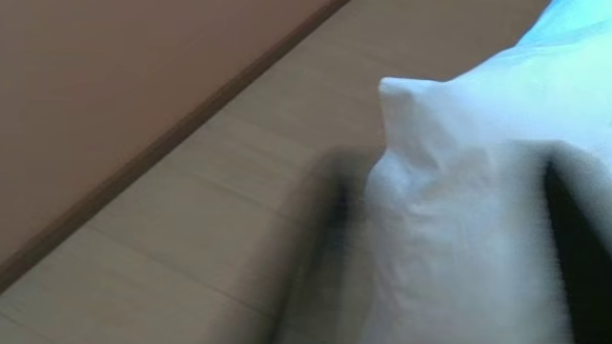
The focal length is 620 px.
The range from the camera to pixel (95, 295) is 101 cm.
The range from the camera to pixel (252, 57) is 142 cm.
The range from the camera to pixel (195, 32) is 120 cm.
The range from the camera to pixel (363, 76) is 149 cm.
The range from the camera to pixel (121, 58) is 106 cm.
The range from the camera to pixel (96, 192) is 113 cm.
